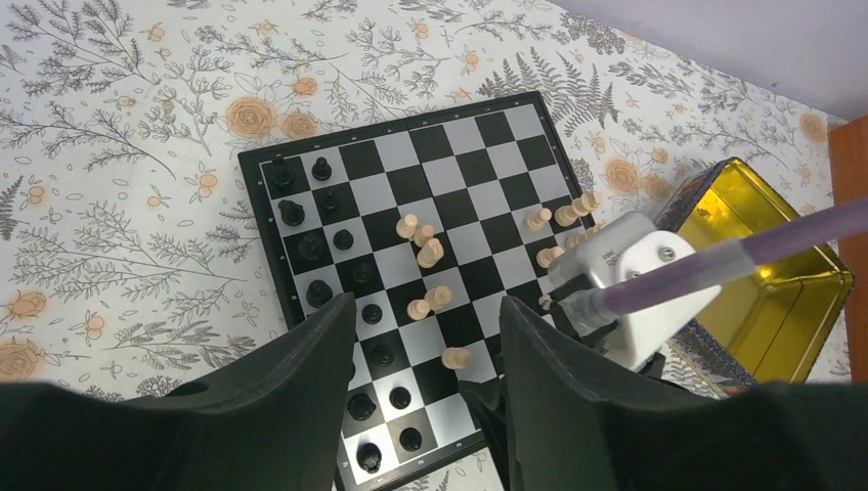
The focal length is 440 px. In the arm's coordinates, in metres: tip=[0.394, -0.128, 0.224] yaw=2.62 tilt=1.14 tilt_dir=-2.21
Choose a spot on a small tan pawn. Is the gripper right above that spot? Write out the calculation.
Small tan pawn: pixel (534, 222)
Spot straight below the gripper: (370, 339)
Offset right in the picture ≈ 0.134 m
Offset up in the picture ≈ 0.100 m
Picture right, in the arm's axes = (cos(yaw), sin(yaw)) = (cos(2.62), sin(2.62)) = (-0.867, 0.498)
Picture up, in the arm's axes = (-sin(yaw), cos(yaw)) = (-0.498, -0.867)
Move = offset right · picture right + offset up · picture up = 0.134 · (-0.867, 0.498) + 0.100 · (-0.498, -0.867) = (-0.166, -0.020) m
Target = tip + move = (0.394, -0.128) + (-0.166, -0.020) = (0.228, -0.148) m
Length of the move = √((-0.166)² + (-0.020)²) = 0.167 m
Lined up (within 0.02 m)? 0.167 ≥ 0.02, so no
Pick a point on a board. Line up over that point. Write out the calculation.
Board: pixel (462, 166)
Spot straight below the gripper: (370, 339)
Offset right in the picture ≈ 0.074 m
Offset up in the picture ≈ 0.152 m
Picture right, in the arm's axes = (cos(yaw), sin(yaw)) = (cos(2.62), sin(2.62)) = (-0.867, 0.498)
Picture up, in the arm's axes = (-sin(yaw), cos(yaw)) = (-0.498, -0.867)
Move = offset right · picture right + offset up · picture up = 0.074 · (-0.867, 0.498) + 0.152 · (-0.498, -0.867) = (-0.140, -0.095) m
Target = tip + move = (0.394, -0.128) + (-0.140, -0.095) = (0.254, -0.223) m
Length of the move = √((-0.140)² + (-0.095)²) = 0.169 m
Lined up to begin with (within 0.02 m)? 0.169 ≥ 0.02, so no
